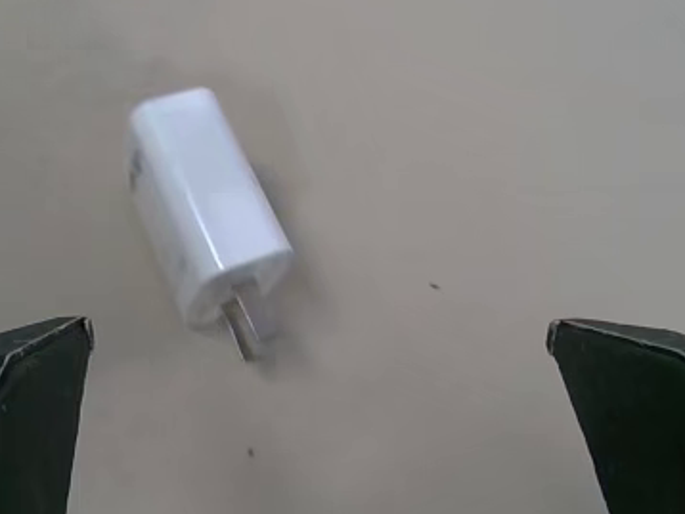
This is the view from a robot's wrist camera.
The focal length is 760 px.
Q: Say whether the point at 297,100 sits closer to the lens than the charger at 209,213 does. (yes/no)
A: No.
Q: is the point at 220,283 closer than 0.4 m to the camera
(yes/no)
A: Yes.
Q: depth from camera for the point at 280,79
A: About 0.237 m.
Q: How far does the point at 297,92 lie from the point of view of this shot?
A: About 0.237 m.
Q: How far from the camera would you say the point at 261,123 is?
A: About 0.227 m.
